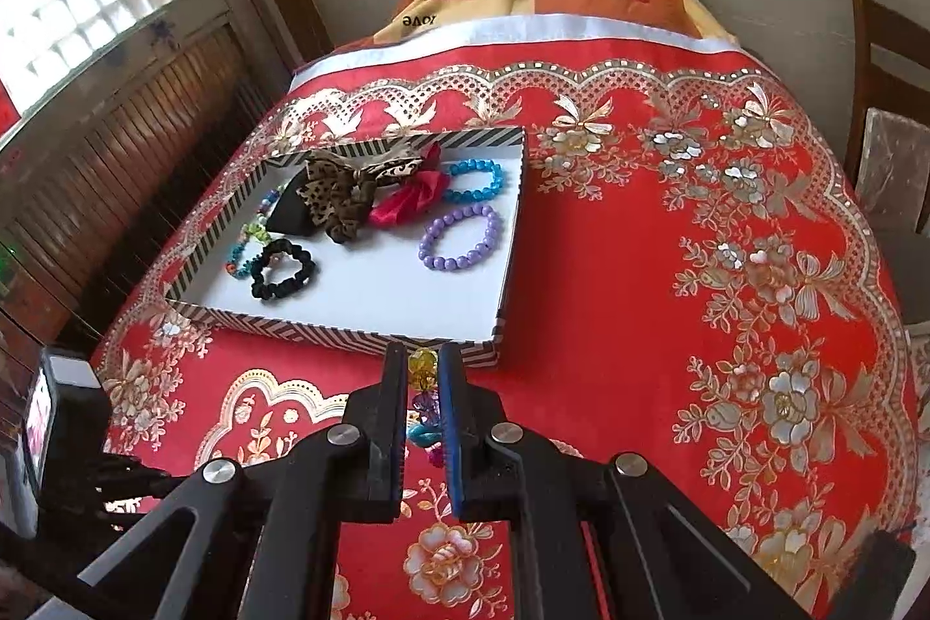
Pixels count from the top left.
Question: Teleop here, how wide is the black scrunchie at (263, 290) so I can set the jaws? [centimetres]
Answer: Looks like 6.2 cm.

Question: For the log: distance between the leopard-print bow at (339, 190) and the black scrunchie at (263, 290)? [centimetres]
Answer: About 12.2 cm, straight-line.

